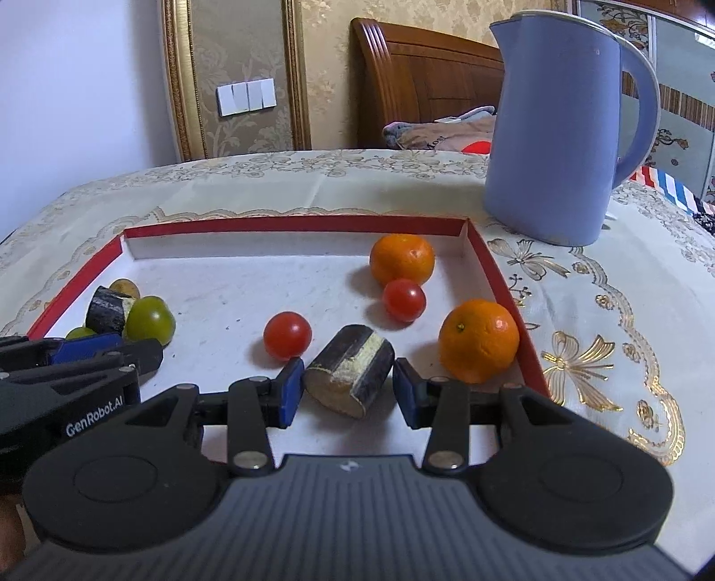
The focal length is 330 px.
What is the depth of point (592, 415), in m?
0.138
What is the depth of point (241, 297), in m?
0.232
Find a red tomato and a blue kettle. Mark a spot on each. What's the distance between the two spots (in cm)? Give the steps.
Red tomato: at (403, 297), depth ≈ 19.6 cm
Blue kettle: at (554, 170), depth ≈ 25.6 cm
Difference in the image plane ≈ 19.7 cm
Depth difference = 25.6 - 19.6 = 6.0 cm
Straight-line distance = sqrt(difference in the image plane^2 + depth difference^2) = sqrt(19.7^2 + 6.0^2) = 20.6 cm
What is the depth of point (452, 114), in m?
1.228
